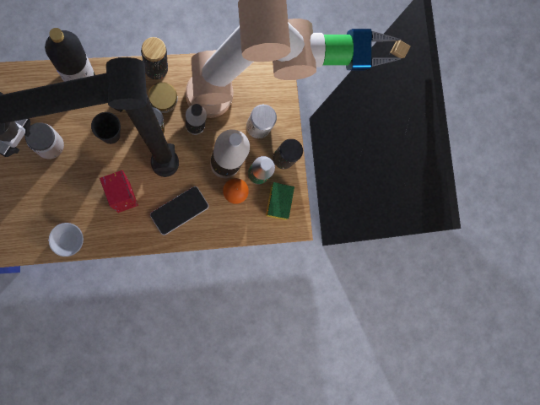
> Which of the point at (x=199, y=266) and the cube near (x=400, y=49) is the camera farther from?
point at (x=199, y=266)
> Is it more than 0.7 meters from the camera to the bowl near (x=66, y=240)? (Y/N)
Y
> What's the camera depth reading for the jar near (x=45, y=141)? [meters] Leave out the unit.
1.39
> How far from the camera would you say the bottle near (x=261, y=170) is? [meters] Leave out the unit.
1.45
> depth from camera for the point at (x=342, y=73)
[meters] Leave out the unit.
2.62
